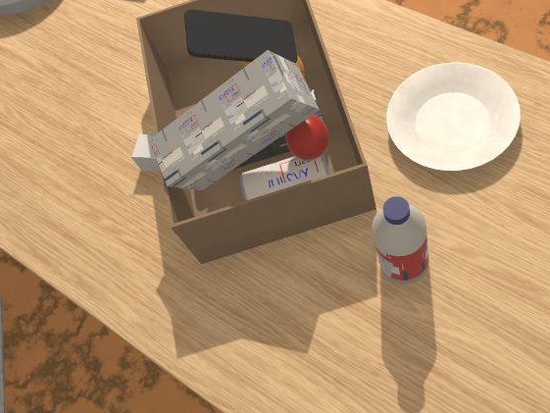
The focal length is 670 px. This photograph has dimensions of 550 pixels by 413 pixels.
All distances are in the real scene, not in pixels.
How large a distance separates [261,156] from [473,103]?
12.75 inches

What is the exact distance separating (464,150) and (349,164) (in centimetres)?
16.6

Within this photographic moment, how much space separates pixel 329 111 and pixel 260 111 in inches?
9.67

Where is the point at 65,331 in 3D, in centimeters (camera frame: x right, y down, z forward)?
(-62.3, 37.1, 205.0)

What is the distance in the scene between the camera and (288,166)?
92.6 cm

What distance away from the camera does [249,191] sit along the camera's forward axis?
36.37 inches

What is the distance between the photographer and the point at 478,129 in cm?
95.9

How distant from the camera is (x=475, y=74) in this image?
38.81 inches

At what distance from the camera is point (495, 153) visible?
913 mm

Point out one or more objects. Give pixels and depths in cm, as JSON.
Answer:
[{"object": "bottle", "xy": [401, 241], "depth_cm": 78.0}, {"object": "plate", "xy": [453, 116], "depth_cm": 97.8}, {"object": "phone", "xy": [237, 36], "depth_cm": 96.9}, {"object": "box", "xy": [233, 123], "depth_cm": 83.2}]

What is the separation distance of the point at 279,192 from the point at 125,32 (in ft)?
1.78

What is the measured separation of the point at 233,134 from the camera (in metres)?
0.83

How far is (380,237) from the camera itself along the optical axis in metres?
0.79

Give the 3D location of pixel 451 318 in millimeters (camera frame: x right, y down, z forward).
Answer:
(224, 142, 846)

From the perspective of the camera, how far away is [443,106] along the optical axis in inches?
38.98
